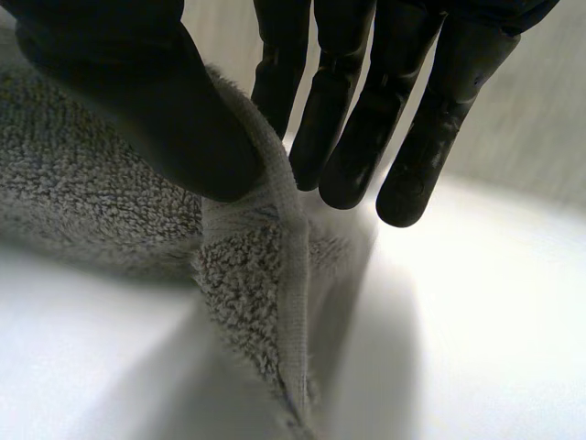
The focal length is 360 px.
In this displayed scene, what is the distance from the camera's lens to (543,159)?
553mm

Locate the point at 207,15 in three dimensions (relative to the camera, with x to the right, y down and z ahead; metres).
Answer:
(-0.143, -0.351, 0.623)

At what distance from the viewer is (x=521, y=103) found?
0.537 m

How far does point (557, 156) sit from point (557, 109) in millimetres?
70

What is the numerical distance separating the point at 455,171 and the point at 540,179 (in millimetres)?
126

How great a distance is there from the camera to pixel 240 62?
63.4 cm

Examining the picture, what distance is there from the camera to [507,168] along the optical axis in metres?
0.570

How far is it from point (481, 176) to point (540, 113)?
0.395ft

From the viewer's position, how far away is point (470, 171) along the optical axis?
0.587 m

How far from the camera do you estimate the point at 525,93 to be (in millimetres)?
531

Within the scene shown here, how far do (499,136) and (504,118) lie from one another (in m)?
0.026

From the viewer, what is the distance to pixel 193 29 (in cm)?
63.9

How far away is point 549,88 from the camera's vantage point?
0.521m

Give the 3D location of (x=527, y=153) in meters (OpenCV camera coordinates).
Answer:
(0.370, -0.099, 0.556)

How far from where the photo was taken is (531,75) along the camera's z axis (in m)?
0.523

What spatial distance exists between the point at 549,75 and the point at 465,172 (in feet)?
0.572

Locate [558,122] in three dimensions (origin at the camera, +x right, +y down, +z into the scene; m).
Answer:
(0.400, -0.141, 0.532)

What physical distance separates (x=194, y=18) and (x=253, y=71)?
0.139 meters
